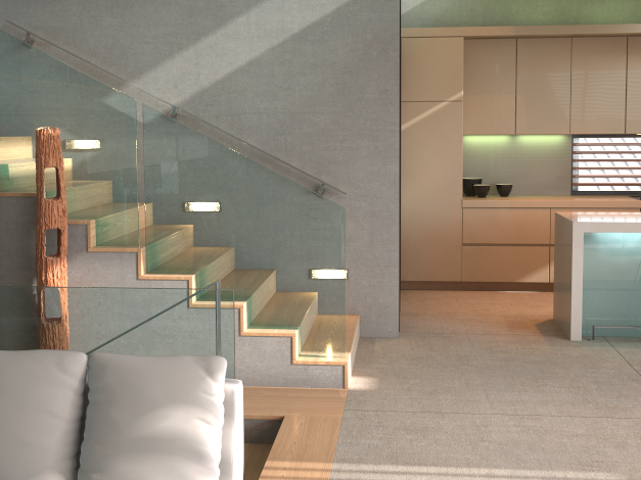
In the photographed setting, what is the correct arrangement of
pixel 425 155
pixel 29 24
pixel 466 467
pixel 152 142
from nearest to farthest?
pixel 466 467 < pixel 152 142 < pixel 29 24 < pixel 425 155

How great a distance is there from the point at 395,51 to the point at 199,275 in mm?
2332

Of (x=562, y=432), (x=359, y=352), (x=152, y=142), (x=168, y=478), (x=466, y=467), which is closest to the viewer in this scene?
(x=168, y=478)

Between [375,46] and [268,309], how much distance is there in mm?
2281

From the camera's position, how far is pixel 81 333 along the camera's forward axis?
358cm

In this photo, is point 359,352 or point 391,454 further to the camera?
point 359,352

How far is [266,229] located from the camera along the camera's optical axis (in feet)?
18.4

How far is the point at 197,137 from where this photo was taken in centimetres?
559

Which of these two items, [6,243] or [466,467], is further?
[6,243]

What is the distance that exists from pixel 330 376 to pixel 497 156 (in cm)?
448

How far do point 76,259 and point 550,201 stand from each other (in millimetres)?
4881

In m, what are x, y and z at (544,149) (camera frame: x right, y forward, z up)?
(2.30, 9.31, 0.93)

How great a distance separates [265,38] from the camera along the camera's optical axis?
6790mm

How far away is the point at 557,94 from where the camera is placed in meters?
8.85

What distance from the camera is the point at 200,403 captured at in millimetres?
2859

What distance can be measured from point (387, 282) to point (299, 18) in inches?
83.1

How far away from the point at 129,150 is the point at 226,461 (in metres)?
3.09

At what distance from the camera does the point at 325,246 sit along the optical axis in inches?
221

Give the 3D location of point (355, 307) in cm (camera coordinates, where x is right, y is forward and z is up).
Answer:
(27, 698, -52)

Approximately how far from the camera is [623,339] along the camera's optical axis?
6.90 meters

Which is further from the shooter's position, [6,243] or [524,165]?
[524,165]

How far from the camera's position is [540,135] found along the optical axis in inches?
366

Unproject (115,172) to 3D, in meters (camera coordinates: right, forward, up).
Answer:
(-1.30, 5.67, 0.43)
